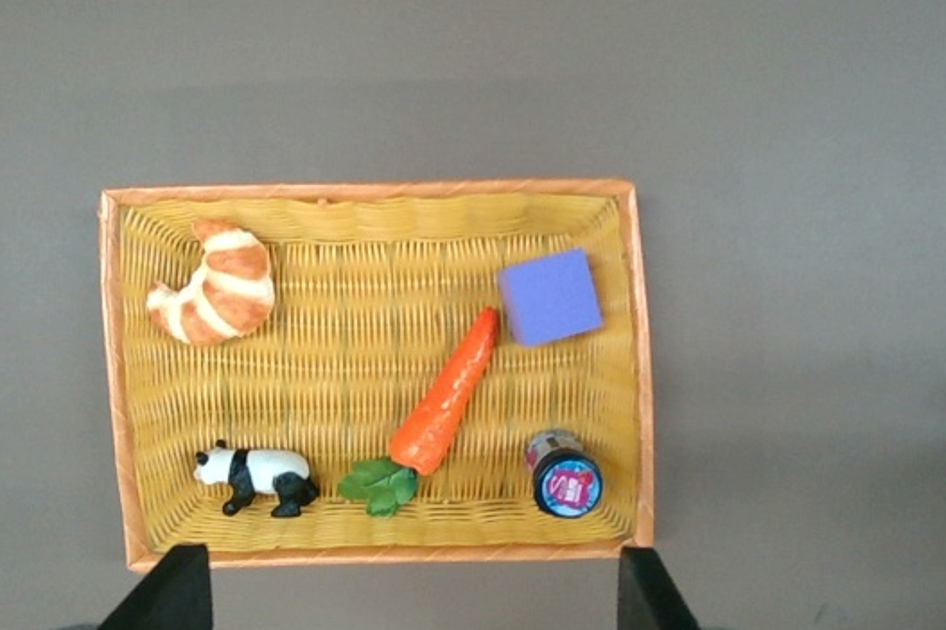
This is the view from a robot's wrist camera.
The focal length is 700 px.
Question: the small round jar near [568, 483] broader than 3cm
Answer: Yes.

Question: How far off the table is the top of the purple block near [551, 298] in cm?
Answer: Its top is 7cm up.

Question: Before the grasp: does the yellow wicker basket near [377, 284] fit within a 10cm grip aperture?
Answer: No.

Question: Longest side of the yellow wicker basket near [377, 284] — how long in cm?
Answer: About 39cm.

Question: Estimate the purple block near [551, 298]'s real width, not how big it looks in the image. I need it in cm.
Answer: Just about 7cm.

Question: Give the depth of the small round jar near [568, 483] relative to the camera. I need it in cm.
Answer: Close to 49cm.

